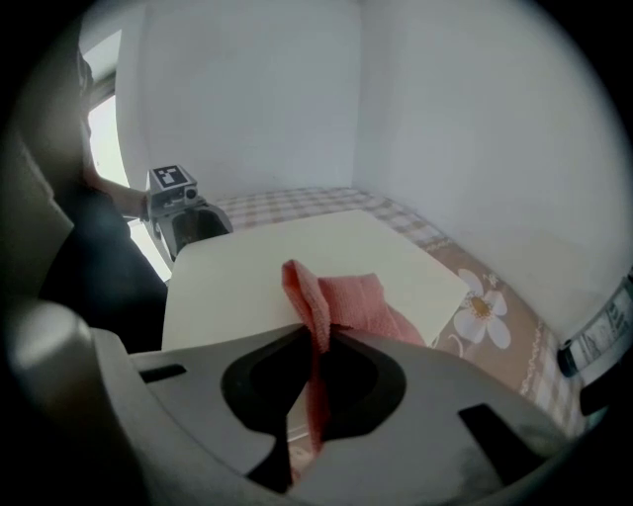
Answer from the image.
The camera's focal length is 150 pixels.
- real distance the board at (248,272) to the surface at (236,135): 615 mm
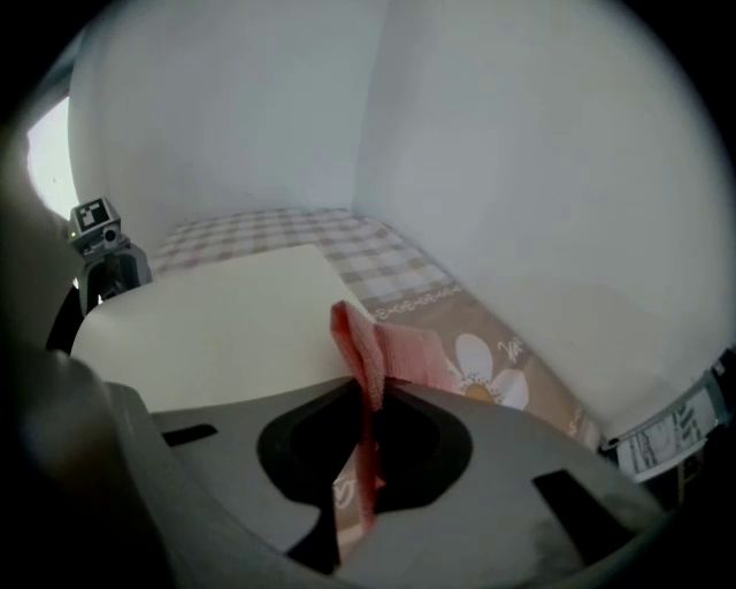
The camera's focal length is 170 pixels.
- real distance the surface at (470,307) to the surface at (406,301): 130 mm
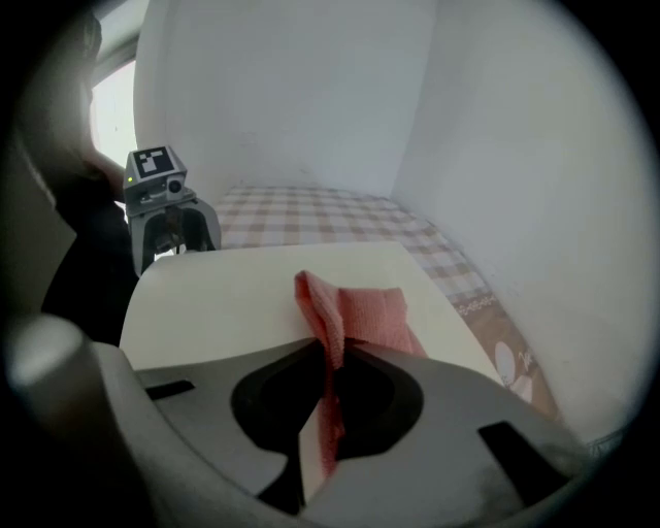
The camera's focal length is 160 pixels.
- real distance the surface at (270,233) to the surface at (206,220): 134 mm
